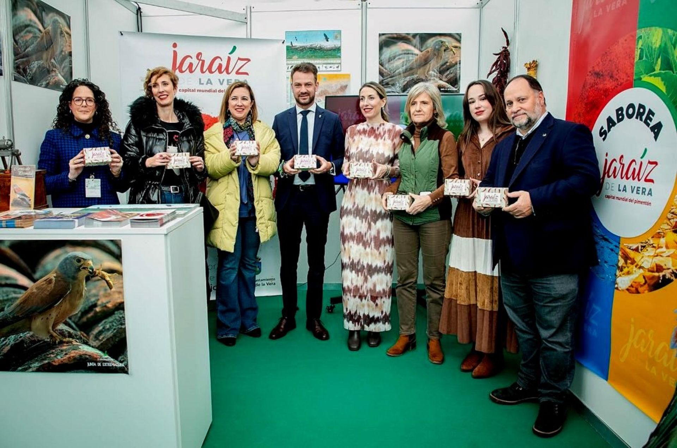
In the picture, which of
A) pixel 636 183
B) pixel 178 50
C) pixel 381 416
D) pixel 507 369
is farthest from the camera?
pixel 178 50

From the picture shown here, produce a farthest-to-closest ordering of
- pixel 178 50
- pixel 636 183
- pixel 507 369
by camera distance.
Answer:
pixel 178 50, pixel 507 369, pixel 636 183

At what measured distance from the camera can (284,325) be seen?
11.8ft

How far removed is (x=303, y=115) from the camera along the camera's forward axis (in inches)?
137

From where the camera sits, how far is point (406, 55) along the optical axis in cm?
462

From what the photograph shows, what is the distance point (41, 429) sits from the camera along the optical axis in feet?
6.07

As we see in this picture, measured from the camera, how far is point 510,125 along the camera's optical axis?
110 inches

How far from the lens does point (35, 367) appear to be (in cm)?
181

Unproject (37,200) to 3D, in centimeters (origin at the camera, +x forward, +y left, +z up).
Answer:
(256, 154, 12)

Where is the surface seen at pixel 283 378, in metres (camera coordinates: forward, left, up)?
(2.93, 0.32, -0.90)

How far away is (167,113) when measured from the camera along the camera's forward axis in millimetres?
3154

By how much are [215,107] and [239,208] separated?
1.29 metres

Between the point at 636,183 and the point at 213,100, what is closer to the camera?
the point at 636,183

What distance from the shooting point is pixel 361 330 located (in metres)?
3.41

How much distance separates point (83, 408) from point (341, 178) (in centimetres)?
281

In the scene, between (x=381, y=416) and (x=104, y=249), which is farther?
(x=381, y=416)

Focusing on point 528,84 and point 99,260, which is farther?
point 528,84

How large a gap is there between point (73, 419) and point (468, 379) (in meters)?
2.07

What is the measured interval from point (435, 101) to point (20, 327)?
241 cm

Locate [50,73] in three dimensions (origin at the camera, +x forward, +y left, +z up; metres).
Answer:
(3.12, 1.79, 0.93)

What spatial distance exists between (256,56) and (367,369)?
273cm

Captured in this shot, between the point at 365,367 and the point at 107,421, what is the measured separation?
162 centimetres

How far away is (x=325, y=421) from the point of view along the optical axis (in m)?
2.45
